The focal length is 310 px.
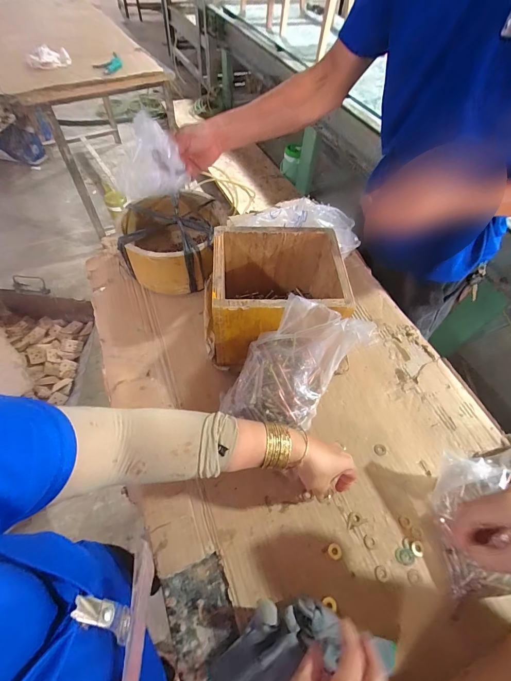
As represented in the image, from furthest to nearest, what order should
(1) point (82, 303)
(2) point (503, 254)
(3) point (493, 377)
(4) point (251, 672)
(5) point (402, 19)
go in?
(3) point (493, 377), (1) point (82, 303), (2) point (503, 254), (5) point (402, 19), (4) point (251, 672)

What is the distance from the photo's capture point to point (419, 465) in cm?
50.6

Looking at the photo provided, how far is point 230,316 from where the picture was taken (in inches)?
17.98

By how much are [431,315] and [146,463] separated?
723mm

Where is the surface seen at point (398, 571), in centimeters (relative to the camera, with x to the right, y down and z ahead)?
(19.6, 31.5, 42.4)

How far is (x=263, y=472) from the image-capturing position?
1.592 ft

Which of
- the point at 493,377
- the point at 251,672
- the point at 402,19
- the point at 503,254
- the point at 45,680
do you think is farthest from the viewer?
the point at 493,377

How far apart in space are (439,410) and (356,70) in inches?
26.73

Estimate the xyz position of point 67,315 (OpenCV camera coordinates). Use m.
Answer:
(-0.887, -0.118, 1.461)

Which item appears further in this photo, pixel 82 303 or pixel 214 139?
pixel 82 303

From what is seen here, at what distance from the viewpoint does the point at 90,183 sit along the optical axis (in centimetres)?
230.6

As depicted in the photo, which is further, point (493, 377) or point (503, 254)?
point (493, 377)

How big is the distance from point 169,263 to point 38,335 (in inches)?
47.01

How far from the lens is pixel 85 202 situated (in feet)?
5.389

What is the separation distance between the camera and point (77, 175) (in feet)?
5.008

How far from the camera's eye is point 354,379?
0.589 meters

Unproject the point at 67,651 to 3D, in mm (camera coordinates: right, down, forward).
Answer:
(-94, 155, 154)

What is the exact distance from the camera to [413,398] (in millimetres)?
573

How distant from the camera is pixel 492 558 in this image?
302 mm

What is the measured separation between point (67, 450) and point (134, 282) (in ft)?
1.678

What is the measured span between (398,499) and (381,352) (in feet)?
0.882

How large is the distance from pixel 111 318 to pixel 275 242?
0.371 metres
